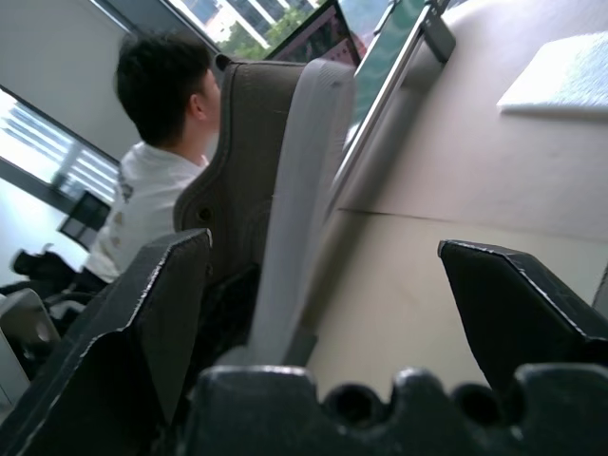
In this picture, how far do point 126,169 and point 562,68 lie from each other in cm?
86.3

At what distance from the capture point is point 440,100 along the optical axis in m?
0.481

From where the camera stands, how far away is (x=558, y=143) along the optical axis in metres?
0.319

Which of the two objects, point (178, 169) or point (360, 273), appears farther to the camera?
point (178, 169)

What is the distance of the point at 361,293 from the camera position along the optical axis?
392 mm

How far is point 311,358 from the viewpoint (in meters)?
0.389

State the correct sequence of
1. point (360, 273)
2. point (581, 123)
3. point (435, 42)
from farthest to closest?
point (435, 42) → point (360, 273) → point (581, 123)

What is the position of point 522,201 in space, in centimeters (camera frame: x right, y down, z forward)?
(18.6, -2.2, 31.4)

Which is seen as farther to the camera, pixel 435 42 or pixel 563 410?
pixel 435 42

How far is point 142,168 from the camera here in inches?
34.69

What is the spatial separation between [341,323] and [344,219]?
0.480ft

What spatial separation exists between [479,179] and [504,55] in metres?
0.186

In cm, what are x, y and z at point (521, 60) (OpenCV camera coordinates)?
(24.3, -18.5, 41.2)

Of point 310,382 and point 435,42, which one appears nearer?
point 310,382

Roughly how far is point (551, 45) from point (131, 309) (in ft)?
1.540

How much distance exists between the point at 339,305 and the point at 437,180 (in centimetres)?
17.0

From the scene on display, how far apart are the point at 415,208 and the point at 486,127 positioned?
11.1 centimetres

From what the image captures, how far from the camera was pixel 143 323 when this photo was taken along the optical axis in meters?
0.060

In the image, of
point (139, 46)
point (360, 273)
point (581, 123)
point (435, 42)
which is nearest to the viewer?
point (581, 123)

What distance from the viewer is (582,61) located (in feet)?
1.106

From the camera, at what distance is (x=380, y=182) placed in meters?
0.475

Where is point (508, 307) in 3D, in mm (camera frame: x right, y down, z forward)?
(41, 16, 74)

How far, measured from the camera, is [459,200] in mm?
367
